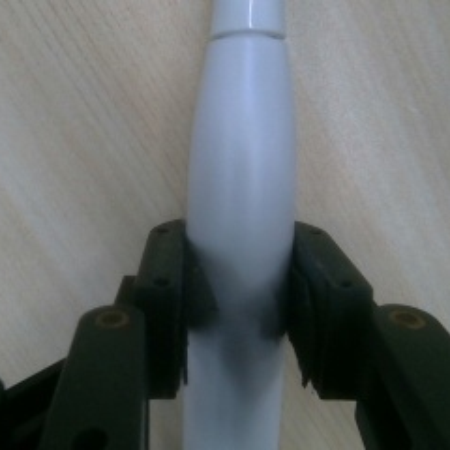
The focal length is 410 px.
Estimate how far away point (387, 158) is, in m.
0.104
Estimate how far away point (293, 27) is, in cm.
9.4
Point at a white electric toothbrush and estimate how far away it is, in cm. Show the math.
Pixel: (240, 188)
Opposite edges: (186, 222), (293, 227)
Size in the image = √((293 - 186)² + (227 - 222)²) = 107 px
Physical size ≈ 2.3 cm
Distance = focal length · physical size / size in the image = 410 · 2.3 / 107 = 8.8 cm
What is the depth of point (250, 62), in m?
0.079
